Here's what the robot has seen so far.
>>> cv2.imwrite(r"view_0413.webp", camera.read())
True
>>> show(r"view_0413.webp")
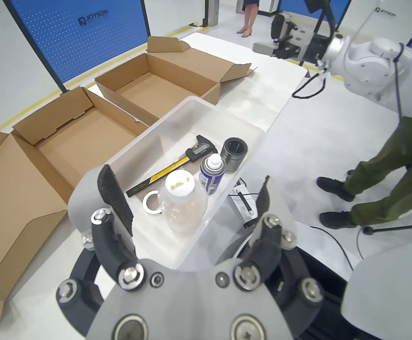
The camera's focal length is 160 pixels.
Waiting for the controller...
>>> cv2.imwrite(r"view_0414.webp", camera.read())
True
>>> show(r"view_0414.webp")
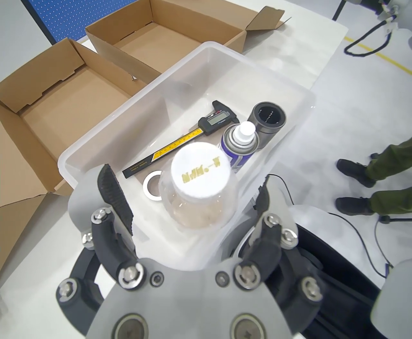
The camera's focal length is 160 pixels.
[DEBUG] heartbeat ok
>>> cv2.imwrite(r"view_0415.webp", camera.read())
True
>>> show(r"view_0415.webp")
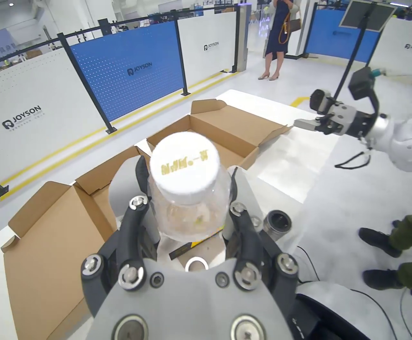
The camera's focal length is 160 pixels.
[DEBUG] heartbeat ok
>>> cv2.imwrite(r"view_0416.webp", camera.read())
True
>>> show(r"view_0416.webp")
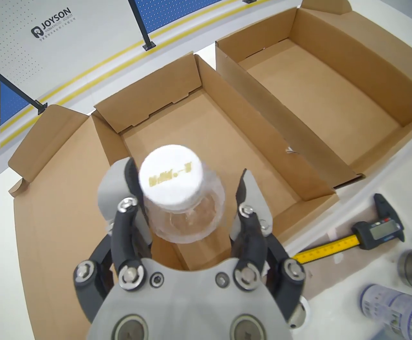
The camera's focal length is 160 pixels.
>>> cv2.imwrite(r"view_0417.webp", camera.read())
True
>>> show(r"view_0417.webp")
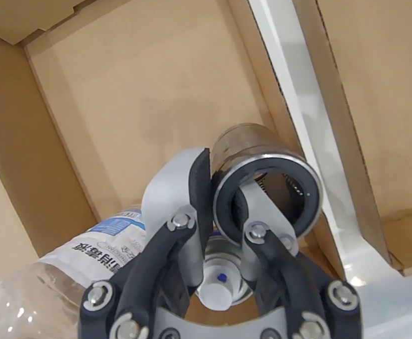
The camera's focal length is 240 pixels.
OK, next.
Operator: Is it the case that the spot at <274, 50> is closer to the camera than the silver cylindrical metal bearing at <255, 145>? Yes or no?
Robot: no
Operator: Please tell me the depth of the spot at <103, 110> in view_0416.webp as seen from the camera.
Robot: 26.8 cm
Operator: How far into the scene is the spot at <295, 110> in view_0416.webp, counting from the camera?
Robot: 27.9 cm
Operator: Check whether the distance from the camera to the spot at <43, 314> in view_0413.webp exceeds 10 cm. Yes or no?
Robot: yes
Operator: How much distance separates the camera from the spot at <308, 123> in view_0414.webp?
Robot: 120.6 cm
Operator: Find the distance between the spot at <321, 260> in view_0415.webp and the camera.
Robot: 92.5 cm
